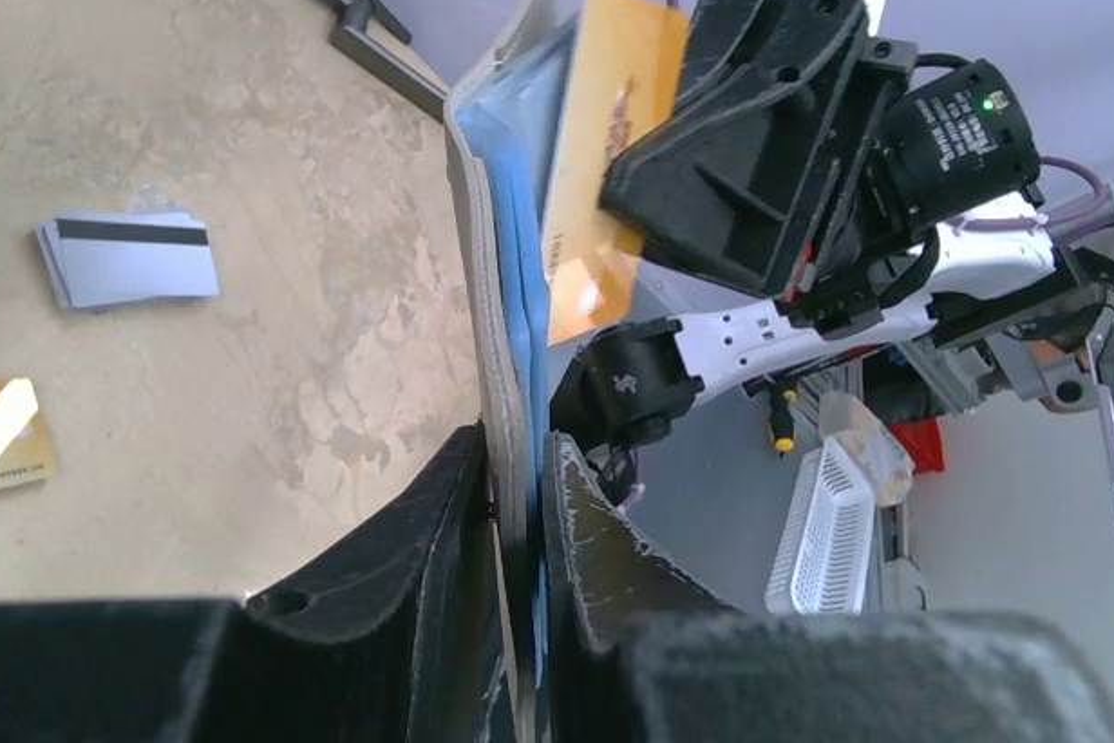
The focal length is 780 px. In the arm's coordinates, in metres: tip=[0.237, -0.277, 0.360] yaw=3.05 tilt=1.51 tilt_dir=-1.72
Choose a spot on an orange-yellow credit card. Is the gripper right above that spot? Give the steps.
Orange-yellow credit card: pixel (632, 29)
Spot straight below the gripper: (41, 706)
Error right in the picture ~ 0.002 m
Error up in the picture ~ 0.095 m
Picture right, in the arm's axes = (cos(yaw), sin(yaw)) = (cos(3.05), sin(3.05)) = (-0.996, 0.091)
Picture up, in the arm's axes = (-sin(yaw), cos(yaw)) = (-0.091, -0.996)
Move = error right * picture right + error up * picture up = 0.002 * (-0.996, 0.091) + 0.095 * (-0.091, -0.996) = (-0.011, -0.094) m
New position = tip + move = (0.237, -0.277) + (-0.011, -0.094) = (0.226, -0.371) m
Length of the move = sqrt((-0.011)**2 + (-0.094)**2) = 0.095 m
Lined up (within 0.02 m)? 0.095 >= 0.02, so no
